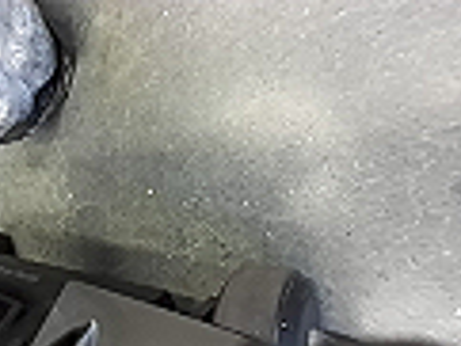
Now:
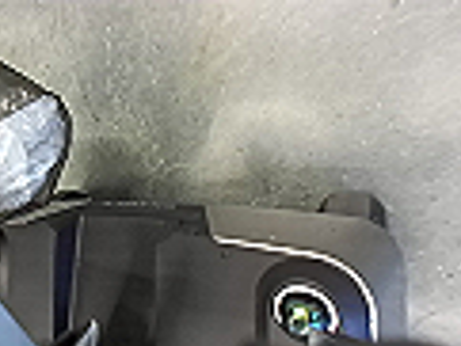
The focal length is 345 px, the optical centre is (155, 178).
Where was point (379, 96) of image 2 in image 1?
[309, 127]
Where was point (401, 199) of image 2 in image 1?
[341, 272]
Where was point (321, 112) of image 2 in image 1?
[240, 145]
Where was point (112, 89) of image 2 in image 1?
hidden
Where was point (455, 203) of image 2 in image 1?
[412, 285]
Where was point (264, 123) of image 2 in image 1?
[175, 156]
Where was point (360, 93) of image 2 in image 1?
[285, 121]
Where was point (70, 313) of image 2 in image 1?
out of view
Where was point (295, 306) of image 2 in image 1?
out of view
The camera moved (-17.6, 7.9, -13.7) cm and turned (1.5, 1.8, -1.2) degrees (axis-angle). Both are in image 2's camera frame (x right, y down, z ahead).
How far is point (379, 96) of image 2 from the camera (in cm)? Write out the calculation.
In image 1: (309, 127)
Lens distortion: small
With the camera's turn undone = (309, 127) rotated by (-1.5, -1.8, 1.2) degrees = (297, 140)
Parallax in x = 297 − 379 = -82 px
Pixels from centre = 297 − 155 = 142 px
Depth = (focal length × move right − pixels from centre × move ahead) ÷ parallax = (345 × (-17.6) − 142 × (-13.7)) ÷ (-82) = (-6072 − (-1945.4)) ÷ (-82) = -4126.6 ÷ (-82) = 50.3 cm
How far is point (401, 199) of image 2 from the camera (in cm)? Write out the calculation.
In image 1: (341, 272)
Lens distortion: small
With the camera's turn undone = (341, 272) rotated by (-1.5, -1.8, 1.2) degrees = (327, 284)
Parallax in y = 284 − 199 = 85 px
Pixels from centre = 284 − 178 = 106 px
Depth = (focal length × move down − pixels from centre × move ahead) ÷ parallax = (345 × 7.9 − 106 × (-13.7)) ÷ 85 = (2725.5 − (-1452.2)) ÷ 85 = 4177.7 ÷ 85 = 49.1 cm
